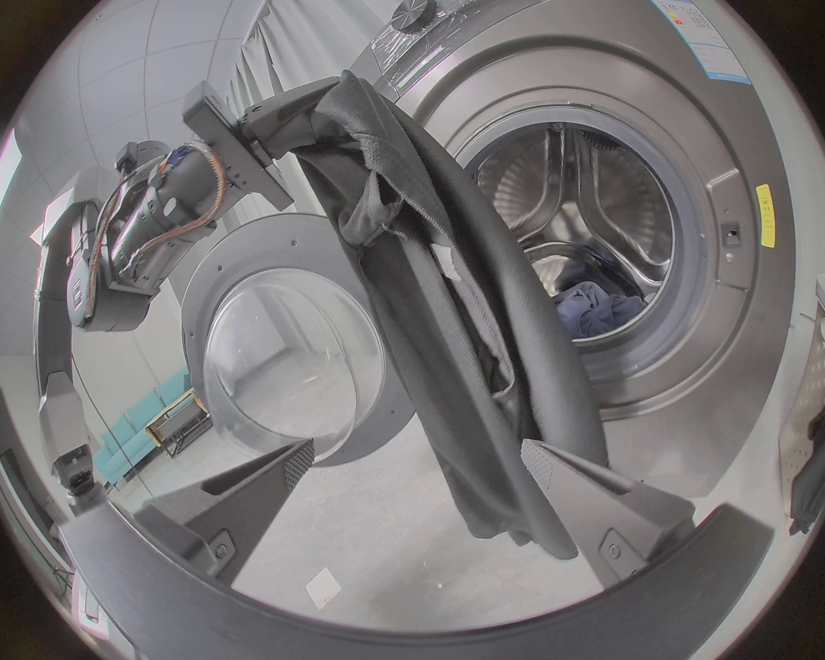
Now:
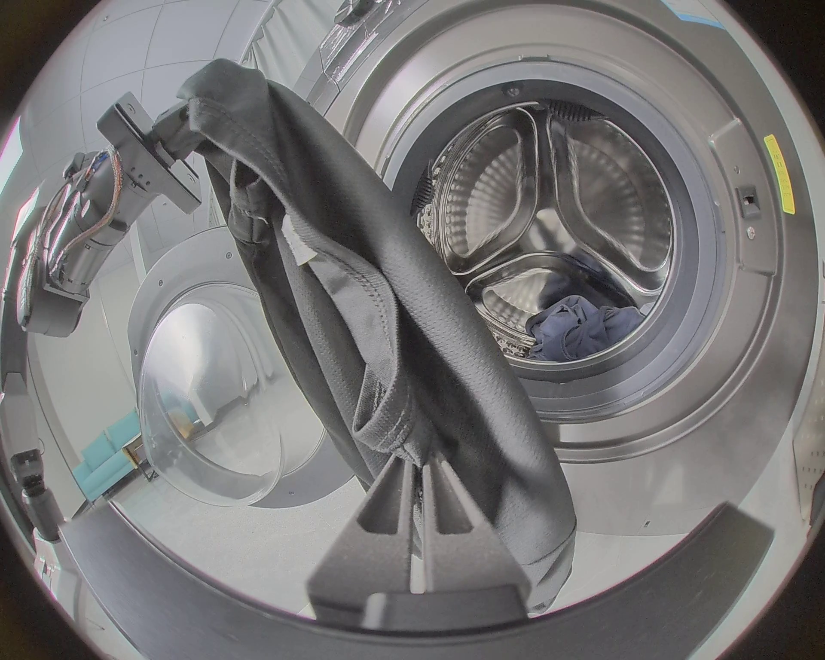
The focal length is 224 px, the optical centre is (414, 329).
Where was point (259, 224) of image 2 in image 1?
[380, 232]
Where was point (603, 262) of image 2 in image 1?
[615, 254]
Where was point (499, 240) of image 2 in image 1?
[524, 228]
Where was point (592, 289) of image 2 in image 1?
[604, 276]
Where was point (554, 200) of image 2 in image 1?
[576, 195]
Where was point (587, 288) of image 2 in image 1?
[599, 275]
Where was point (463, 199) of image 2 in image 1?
[492, 188]
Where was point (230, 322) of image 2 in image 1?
[296, 303]
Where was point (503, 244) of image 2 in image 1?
[527, 231]
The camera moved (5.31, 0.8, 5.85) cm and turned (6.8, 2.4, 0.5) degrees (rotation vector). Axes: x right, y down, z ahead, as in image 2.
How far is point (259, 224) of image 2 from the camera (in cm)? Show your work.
Same point in image 1: (380, 232)
Lens distortion: too large to triangulate
Depth ≈ 10.3 cm
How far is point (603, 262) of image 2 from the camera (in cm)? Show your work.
Same point in image 1: (615, 254)
Lens distortion: too large to triangulate
Depth ≈ 32.4 cm
